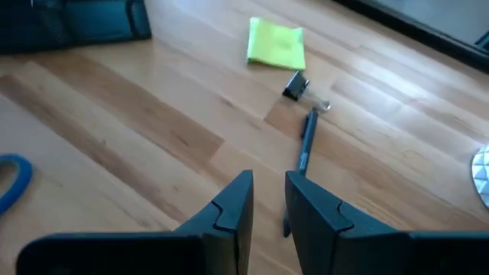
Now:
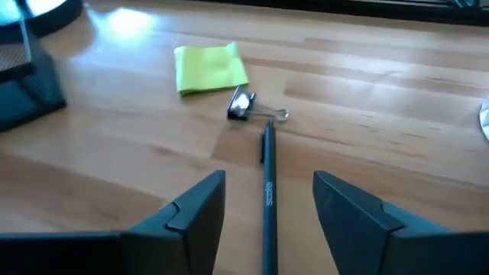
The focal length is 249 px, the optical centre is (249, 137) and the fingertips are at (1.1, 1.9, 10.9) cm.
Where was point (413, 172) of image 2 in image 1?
[411, 181]
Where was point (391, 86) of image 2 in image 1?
[416, 111]
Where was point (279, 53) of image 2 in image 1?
[335, 51]
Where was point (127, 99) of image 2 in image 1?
[202, 49]
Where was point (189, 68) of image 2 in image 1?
[259, 39]
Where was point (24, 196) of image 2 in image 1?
[117, 104]
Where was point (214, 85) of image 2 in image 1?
[277, 61]
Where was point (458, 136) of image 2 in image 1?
[452, 166]
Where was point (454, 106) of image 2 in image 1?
[458, 143]
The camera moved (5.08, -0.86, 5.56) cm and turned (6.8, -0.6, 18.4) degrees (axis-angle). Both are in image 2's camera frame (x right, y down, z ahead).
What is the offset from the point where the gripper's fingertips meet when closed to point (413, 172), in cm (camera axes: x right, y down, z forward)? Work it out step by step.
Same point in image 1: (411, 181)
Lens distortion: small
Corrected for the turn = (411, 181) rotated by (-6.8, 0.6, -18.4) degrees = (428, 156)
Shift in y = 156 − 172 = -16 px
Pixels from centre = 156 − 137 = 19 px
Depth = (focal length × move down − pixels from centre × move ahead) ÷ shift = (249 × (-0.86) − 19 × 5.56) ÷ (-16) = (-214.14 − 105.64) ÷ (-16) = -319.78 ÷ (-16) = 20.0 cm
Right of the camera = (x − centre x) × depth ÷ focal length = (413 − 249) × 20.0 ÷ 249 = 13.2 cm
Down from the camera = (y − centre y) × depth ÷ focal length = (172 − 137) × 20.0 ÷ 249 = 2.8 cm
Offset = (right, down, depth) − fingertips = (13.2, 2.8, 20.0) − (1.1, 1.9, 10.9) = (12.1, 0.9, 9.1) cm
Between the fingers? no
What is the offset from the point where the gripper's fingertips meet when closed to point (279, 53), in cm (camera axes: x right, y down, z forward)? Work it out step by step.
Same point in image 1: (335, 51)
Lens distortion: small
Corrected for the turn = (335, 51) rotated by (-6.8, 0.6, -18.4) degrees = (309, 60)
Shift in x = 309 − 279 = 30 px
Pixels from centre = 309 − 249 = 60 px
Depth = (focal length × move right − pixels from centre × move ahead) ÷ shift = (249 × 5.08 − 60 × 5.56) ÷ 30 = (1264.92 − 333.6) ÷ 30 = 931.32 ÷ 30 = 31.0 cm
Right of the camera = (x − centre x) × depth ÷ focal length = (279 − 249) × 31.0 ÷ 249 = 3.7 cm
Down from the camera = (y − centre y) × depth ÷ focal length = (53 − 137) × 31.0 ÷ 249 = -10.5 cm
Offset = (right, down, depth) − fingertips = (3.7, -10.5, 31.0) − (1.1, 1.9, 10.9) = (2.6, -12.4, 20.1) cm
Between the fingers? no
